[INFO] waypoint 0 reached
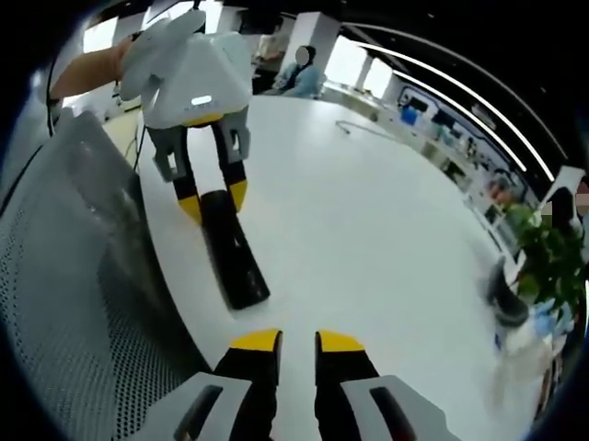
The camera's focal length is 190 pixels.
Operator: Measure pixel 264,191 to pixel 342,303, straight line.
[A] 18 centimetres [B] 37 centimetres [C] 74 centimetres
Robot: A
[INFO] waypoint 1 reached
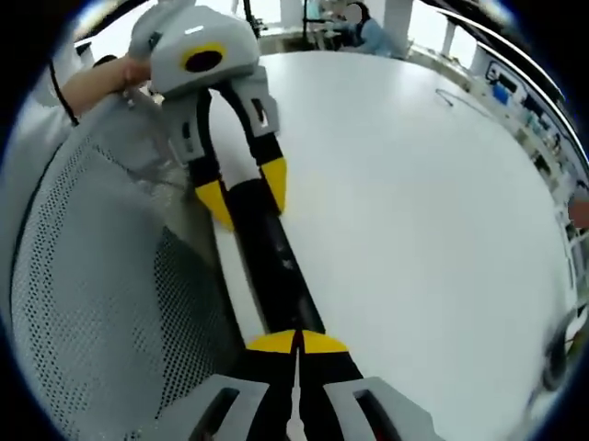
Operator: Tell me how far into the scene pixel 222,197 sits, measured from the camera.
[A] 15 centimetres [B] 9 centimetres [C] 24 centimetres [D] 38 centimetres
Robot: A
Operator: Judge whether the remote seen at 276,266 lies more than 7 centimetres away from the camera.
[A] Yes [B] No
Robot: A
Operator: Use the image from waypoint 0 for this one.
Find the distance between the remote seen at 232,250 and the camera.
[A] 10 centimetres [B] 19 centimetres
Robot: B
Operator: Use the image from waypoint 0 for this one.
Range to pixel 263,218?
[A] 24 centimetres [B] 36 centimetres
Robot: A
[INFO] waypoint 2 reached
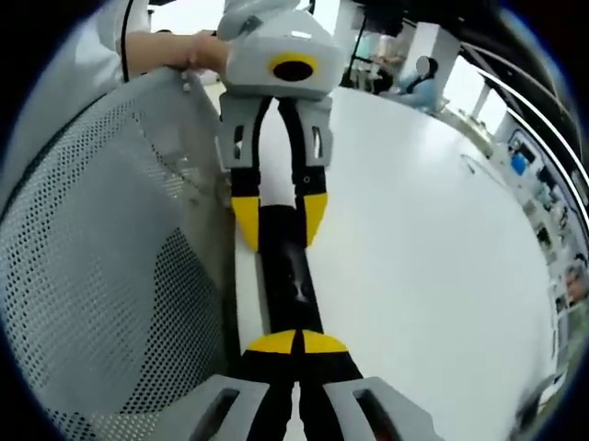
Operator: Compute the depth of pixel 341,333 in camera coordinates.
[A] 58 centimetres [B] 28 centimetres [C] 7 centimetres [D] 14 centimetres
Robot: D
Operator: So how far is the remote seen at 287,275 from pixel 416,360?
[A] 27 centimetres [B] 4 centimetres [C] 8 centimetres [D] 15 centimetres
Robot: D
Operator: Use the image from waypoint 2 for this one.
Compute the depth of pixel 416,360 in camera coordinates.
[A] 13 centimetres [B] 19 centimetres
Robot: A
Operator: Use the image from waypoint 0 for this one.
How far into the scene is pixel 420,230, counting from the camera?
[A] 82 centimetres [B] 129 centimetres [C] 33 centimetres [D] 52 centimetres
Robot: C
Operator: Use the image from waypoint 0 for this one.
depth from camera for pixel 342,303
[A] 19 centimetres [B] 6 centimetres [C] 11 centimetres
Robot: A
